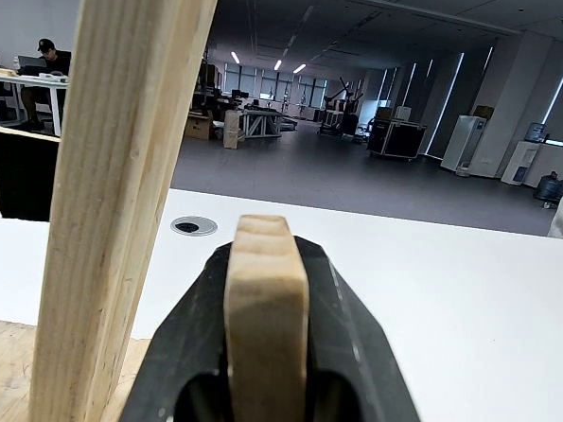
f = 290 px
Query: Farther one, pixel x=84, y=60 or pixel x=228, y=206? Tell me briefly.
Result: Pixel x=228, y=206, I'd say.
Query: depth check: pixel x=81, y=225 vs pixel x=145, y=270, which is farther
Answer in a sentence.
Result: Pixel x=145, y=270 is more distant.
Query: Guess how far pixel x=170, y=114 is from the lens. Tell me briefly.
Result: 7.8 cm, roughly.
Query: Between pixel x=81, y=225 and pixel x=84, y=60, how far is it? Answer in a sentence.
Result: That's roughly 3.8 cm.
